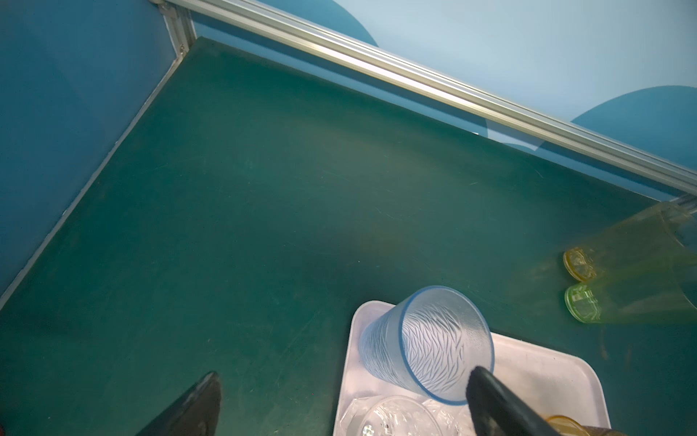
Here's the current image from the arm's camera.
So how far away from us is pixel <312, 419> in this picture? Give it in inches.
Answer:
10.5 inches.
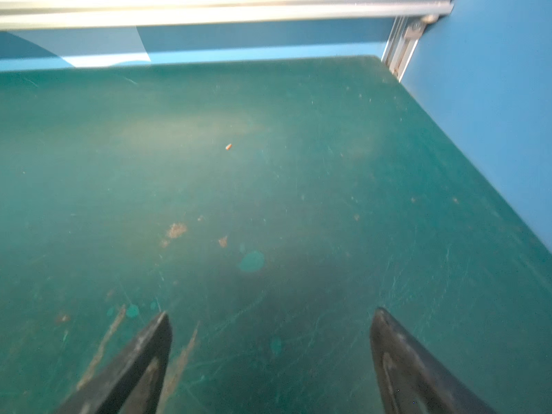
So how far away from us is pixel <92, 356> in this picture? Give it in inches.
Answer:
5.7 inches.
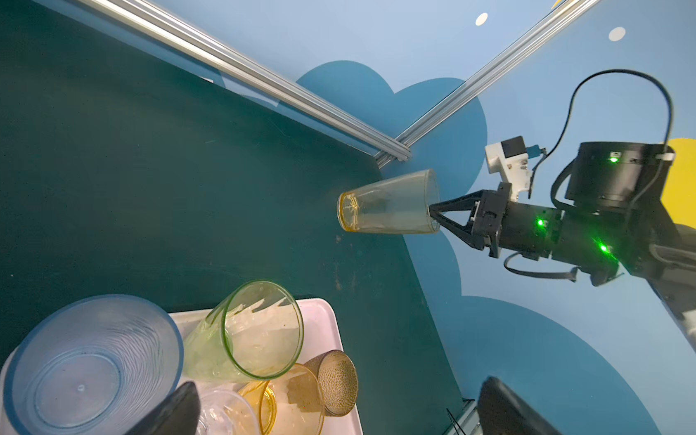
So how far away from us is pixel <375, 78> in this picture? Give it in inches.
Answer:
25.8 inches.
